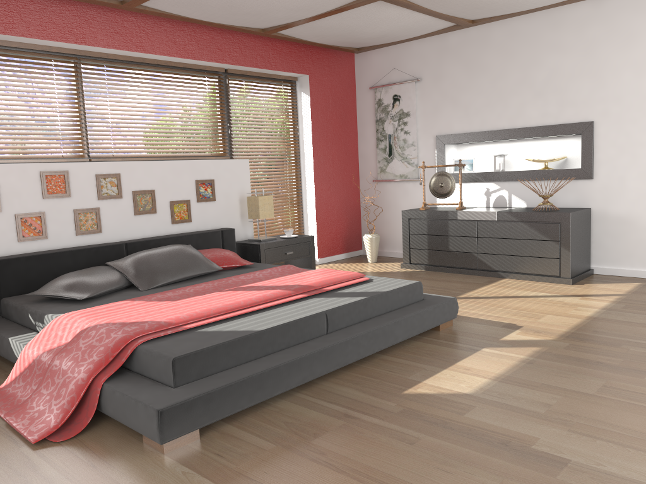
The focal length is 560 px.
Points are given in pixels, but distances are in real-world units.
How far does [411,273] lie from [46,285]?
3.29m

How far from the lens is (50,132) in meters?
4.36

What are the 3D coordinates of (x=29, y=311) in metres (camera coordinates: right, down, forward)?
(-1.76, 0.41, 3.35)

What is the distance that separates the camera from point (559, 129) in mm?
5141

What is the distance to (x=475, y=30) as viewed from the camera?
220 inches

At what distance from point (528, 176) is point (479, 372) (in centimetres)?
313

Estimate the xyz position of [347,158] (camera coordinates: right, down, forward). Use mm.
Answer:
(297, -996, 6665)

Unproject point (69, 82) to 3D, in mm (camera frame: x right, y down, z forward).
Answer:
(-2040, -1279, 4494)

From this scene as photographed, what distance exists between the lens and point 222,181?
523cm

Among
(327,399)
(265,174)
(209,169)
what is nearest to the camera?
(327,399)

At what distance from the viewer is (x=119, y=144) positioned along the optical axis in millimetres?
4756

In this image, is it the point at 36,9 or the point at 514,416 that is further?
the point at 36,9

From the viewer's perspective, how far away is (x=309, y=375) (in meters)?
2.65

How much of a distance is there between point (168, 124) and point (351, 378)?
3269mm

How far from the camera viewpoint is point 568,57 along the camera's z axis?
198 inches

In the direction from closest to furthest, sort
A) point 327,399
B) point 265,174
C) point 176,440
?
1. point 176,440
2. point 327,399
3. point 265,174

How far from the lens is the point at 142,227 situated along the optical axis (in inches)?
183

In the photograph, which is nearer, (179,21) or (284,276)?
(284,276)

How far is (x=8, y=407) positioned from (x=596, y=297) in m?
3.89

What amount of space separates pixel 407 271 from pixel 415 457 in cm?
372

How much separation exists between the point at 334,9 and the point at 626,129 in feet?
8.80

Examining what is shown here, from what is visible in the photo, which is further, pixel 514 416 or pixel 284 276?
pixel 284 276

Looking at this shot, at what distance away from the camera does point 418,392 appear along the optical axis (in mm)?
2590
